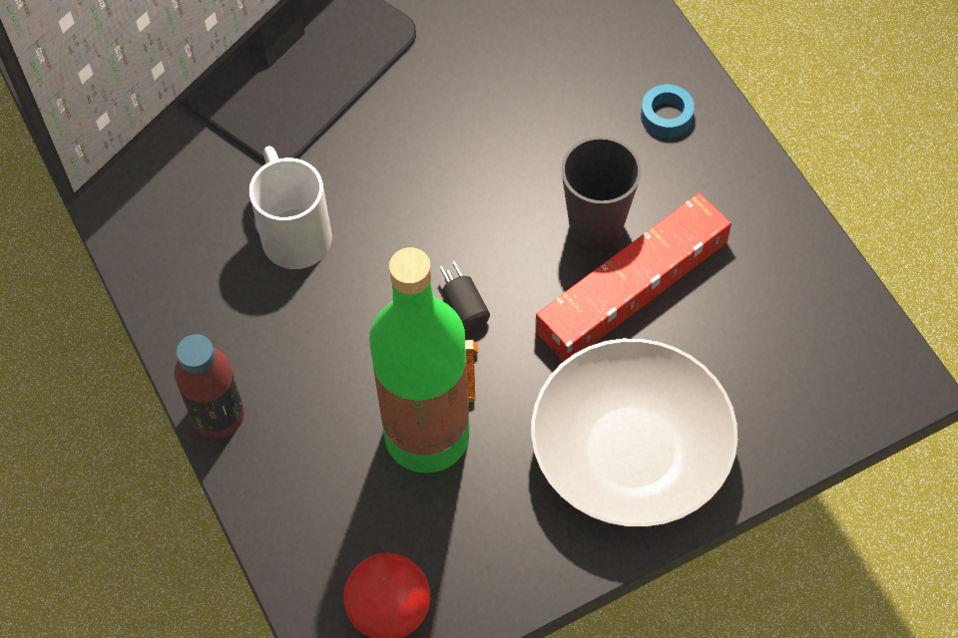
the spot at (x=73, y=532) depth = 2.10 m.
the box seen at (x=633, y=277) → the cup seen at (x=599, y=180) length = 0.11 m.
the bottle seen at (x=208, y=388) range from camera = 1.41 m.
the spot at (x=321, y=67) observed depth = 1.67 m.
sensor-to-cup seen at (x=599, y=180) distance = 1.57 m.
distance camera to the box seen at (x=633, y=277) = 1.53 m.
